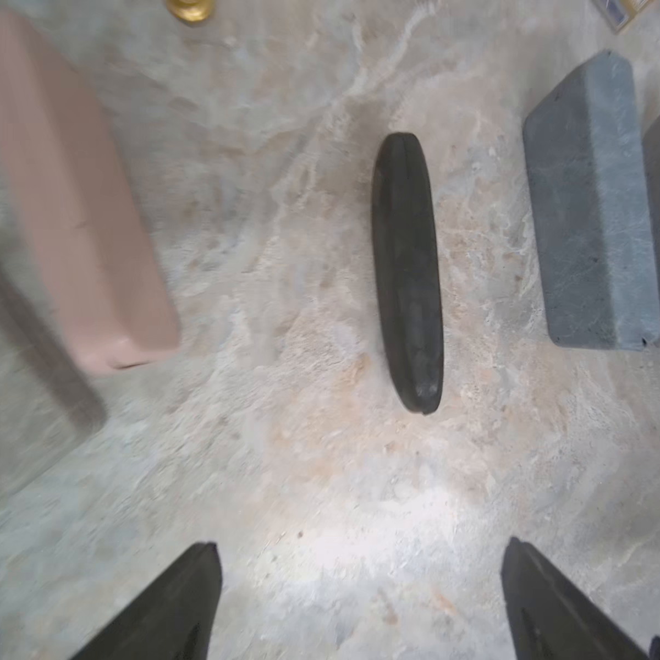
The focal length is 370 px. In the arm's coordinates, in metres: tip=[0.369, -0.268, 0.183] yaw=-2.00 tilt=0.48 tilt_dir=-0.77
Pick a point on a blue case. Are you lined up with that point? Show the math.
Blue case: pixel (586, 217)
Going straight down, the gripper lands at: (325, 415)
Error right in the picture ~ 0.150 m
Error up in the picture ~ 0.117 m
Picture right, in the arm's axes = (cos(yaw), sin(yaw)) = (cos(-2.00), sin(-2.00)) = (-0.416, -0.909)
Picture up, in the arm's axes = (-sin(yaw), cos(yaw)) = (0.909, -0.416)
Move = error right * picture right + error up * picture up = 0.150 * (-0.416, -0.909) + 0.117 * (0.909, -0.416) = (0.044, -0.185) m
New position = tip + move = (0.369, -0.268) + (0.044, -0.185) = (0.413, -0.453) m
Distance to move = sqrt(0.044**2 + (-0.185)**2) = 0.190 m
Lined up (within 0.02 m)? 0.190 >= 0.02, so no
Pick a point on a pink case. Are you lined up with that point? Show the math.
Pink case: pixel (66, 201)
Going straight down, the gripper lands at: (325, 415)
Error right in the picture ~ -0.119 m
Error up in the picture ~ 0.109 m
Picture right, in the arm's axes = (cos(yaw), sin(yaw)) = (cos(-2.00), sin(-2.00)) = (-0.416, -0.909)
Picture up, in the arm's axes = (-sin(yaw), cos(yaw)) = (0.909, -0.416)
Move = error right * picture right + error up * picture up = -0.119 * (-0.416, -0.909) + 0.109 * (0.909, -0.416) = (0.149, 0.063) m
New position = tip + move = (0.369, -0.268) + (0.149, 0.063) = (0.518, -0.205) m
Distance to move = sqrt(0.149**2 + 0.063**2) = 0.162 m
Lined up (within 0.02 m)? 0.162 >= 0.02, so no
